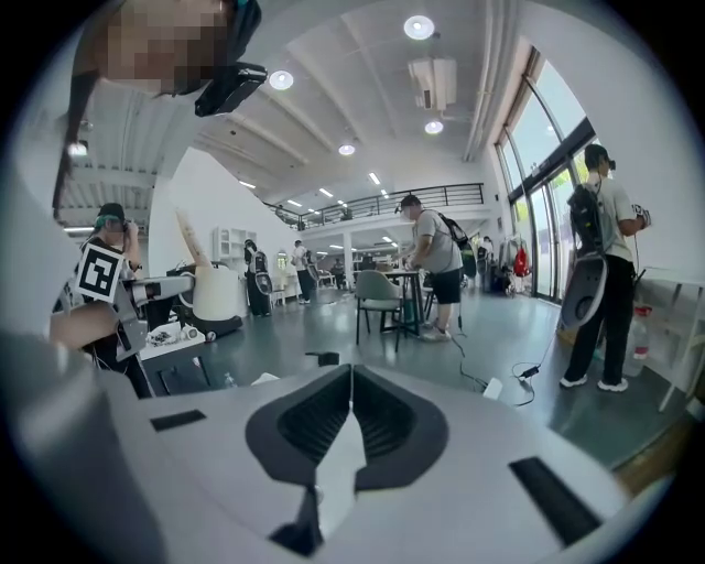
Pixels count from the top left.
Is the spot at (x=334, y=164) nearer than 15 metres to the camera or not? Yes.
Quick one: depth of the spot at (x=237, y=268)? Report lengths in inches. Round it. Roughly 122 inches.
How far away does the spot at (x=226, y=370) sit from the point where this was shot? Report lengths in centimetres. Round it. Roughly 117 centimetres.
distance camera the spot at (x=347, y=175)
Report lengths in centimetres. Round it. Roughly 670 centimetres.
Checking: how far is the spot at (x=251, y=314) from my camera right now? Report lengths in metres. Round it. Roughly 3.11 metres.
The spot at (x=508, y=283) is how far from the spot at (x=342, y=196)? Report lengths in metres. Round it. Roughly 8.48 metres.
